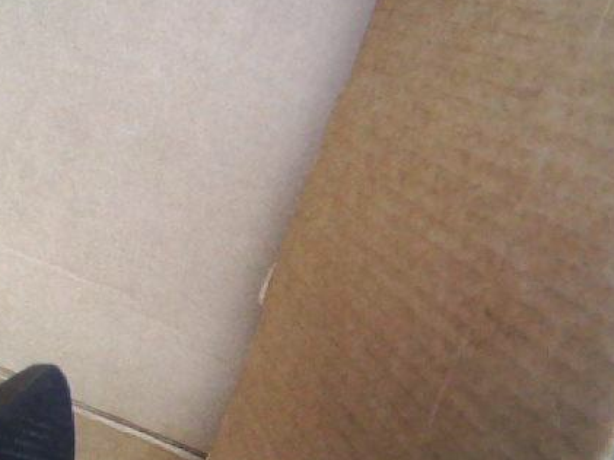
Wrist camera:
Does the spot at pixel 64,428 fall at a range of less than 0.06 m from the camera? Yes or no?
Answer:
no
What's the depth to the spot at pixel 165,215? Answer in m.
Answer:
approximately 0.21 m
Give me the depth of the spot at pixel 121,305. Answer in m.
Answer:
approximately 0.22 m
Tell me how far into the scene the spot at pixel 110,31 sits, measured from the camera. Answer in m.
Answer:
approximately 0.21 m
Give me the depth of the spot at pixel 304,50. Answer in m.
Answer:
approximately 0.20 m
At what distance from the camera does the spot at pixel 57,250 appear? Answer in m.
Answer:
approximately 0.22 m
